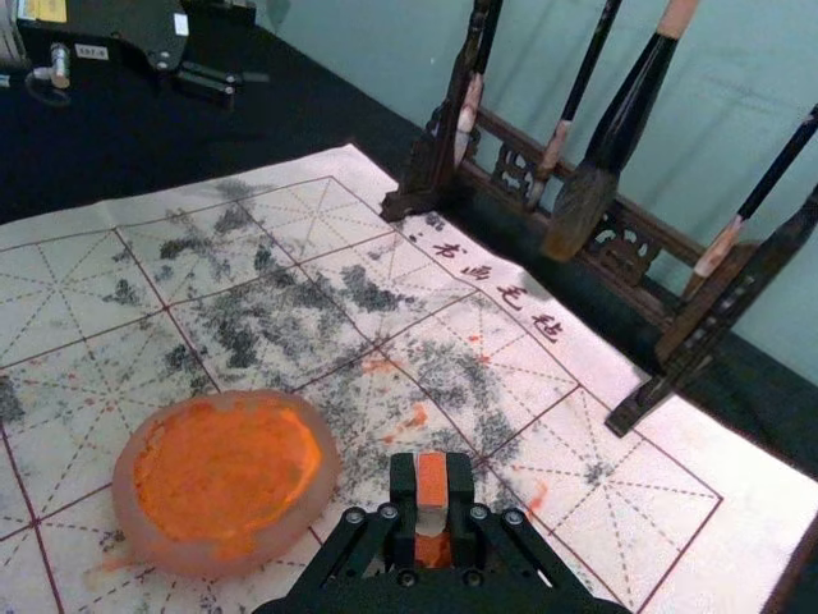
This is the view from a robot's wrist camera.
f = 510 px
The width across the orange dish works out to 0.098 meters.
